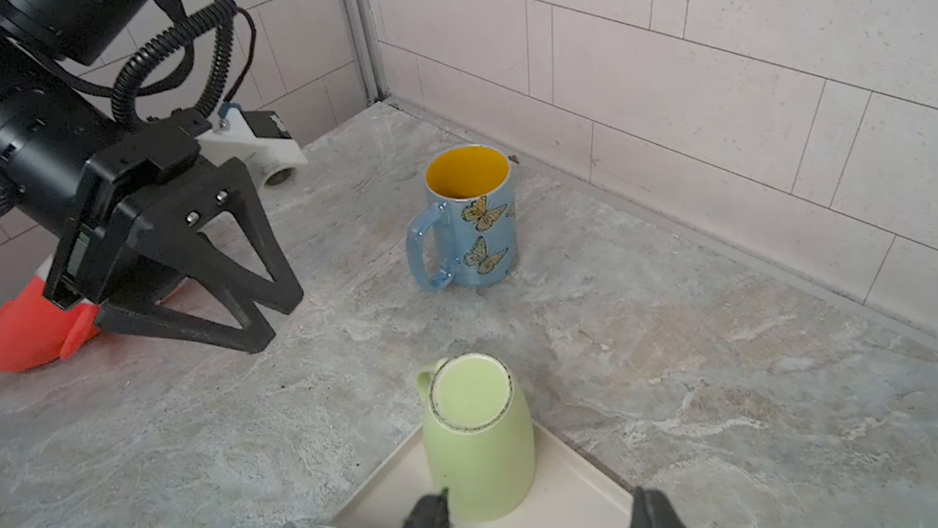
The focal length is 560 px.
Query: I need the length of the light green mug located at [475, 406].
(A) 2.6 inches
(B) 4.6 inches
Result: (B) 4.6 inches
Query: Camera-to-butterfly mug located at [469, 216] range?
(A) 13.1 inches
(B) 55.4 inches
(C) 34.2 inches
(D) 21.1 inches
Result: (D) 21.1 inches
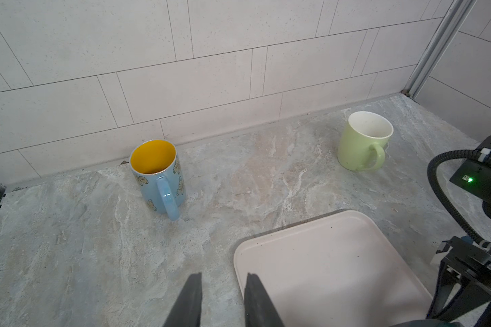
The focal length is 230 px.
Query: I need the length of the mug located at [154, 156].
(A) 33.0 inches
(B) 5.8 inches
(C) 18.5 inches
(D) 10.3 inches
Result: (B) 5.8 inches
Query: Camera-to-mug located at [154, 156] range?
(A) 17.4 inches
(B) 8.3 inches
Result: (A) 17.4 inches
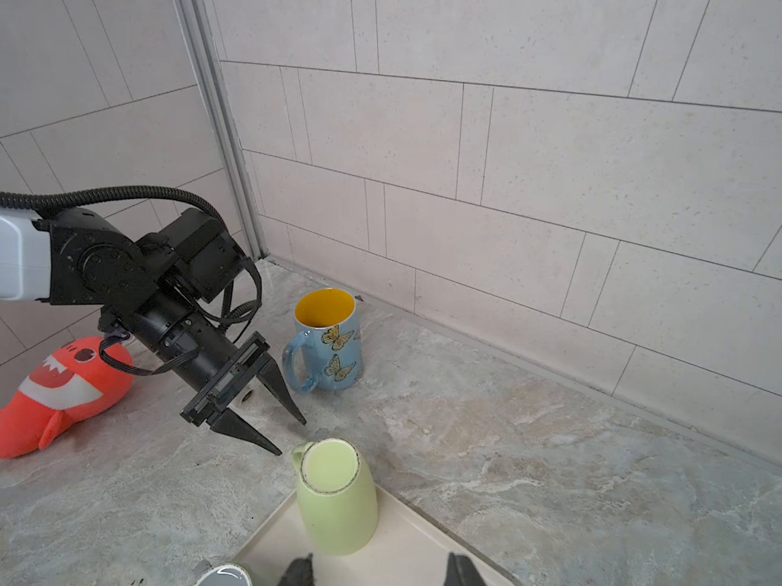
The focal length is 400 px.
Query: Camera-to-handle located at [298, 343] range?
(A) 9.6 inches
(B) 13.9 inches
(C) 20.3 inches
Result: (C) 20.3 inches
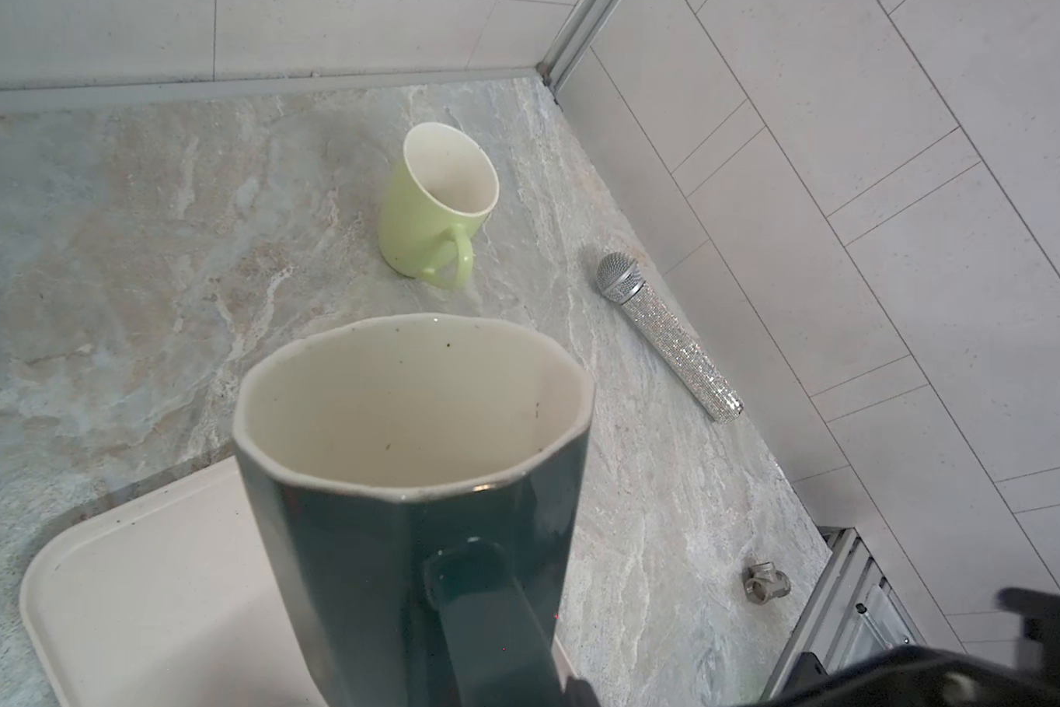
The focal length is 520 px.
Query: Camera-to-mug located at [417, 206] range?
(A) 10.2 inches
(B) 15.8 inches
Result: (B) 15.8 inches
